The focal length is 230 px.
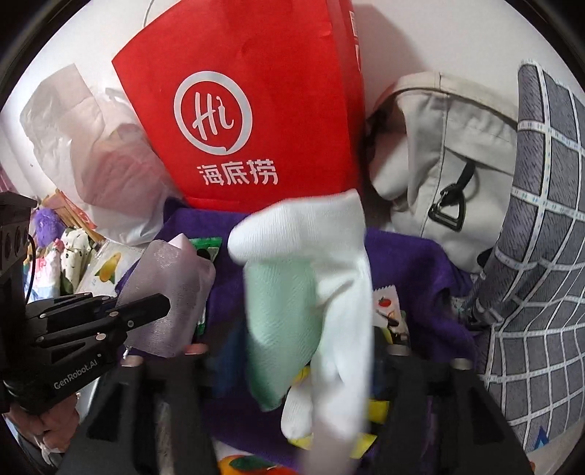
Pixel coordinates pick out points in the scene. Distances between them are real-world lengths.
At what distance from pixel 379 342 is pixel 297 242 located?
0.166 ft

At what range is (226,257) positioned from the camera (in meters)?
0.256

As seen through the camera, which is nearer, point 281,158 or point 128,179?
point 281,158

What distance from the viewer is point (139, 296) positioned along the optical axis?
0.140 m

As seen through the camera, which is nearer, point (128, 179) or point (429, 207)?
point (429, 207)

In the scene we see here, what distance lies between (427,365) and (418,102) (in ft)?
0.546

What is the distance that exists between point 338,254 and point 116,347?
0.129 metres

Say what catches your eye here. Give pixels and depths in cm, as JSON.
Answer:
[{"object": "beige backpack", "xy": [450, 146], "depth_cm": 13.0}]

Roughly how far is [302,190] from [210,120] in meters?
0.107

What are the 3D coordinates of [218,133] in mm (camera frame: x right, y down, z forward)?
(-70, -102, 173)

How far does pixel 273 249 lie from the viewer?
8.4cm

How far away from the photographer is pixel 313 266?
9.3cm

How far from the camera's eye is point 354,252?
0.093m

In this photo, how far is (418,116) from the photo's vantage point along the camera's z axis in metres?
0.128

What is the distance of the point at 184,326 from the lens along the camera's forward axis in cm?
17.6

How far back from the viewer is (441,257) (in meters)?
0.164

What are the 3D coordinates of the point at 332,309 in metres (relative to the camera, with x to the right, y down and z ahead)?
(0.014, 0.024, 0.088)

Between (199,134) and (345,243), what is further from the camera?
(199,134)
